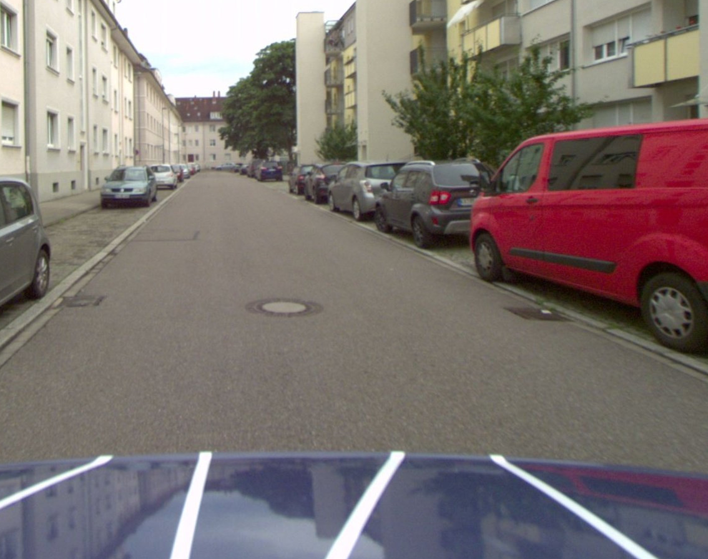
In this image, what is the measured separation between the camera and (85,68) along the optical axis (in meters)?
24.3

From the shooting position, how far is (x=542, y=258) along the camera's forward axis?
7.16 metres

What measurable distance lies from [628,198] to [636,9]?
1612cm

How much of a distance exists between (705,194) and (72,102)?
22.9m

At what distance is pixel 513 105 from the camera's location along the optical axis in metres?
19.2

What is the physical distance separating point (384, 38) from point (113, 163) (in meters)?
17.6

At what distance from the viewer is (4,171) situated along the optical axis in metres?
15.3

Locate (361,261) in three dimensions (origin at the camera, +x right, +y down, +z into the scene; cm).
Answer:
(1, -34, 1031)

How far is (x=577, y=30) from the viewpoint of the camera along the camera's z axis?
21.4 meters

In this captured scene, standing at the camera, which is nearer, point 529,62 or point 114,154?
point 529,62

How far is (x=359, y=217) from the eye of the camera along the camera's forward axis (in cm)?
1553

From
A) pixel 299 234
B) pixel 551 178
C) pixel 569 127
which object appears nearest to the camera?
pixel 551 178

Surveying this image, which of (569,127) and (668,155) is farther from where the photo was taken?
(569,127)

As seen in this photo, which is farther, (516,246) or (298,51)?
(298,51)

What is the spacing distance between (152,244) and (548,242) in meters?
7.34

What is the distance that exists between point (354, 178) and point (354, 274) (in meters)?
7.46

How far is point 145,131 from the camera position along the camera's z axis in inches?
1939

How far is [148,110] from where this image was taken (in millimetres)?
48961

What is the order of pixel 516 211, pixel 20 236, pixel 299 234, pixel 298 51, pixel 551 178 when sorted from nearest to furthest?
pixel 20 236 → pixel 551 178 → pixel 516 211 → pixel 299 234 → pixel 298 51

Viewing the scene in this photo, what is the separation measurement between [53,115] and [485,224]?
18.1m

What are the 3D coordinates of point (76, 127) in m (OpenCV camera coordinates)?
(-12.26, -6.48, 22.48)

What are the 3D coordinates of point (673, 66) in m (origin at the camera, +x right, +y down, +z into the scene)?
(8.05, -5.73, 16.78)

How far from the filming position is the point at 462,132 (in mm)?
23760
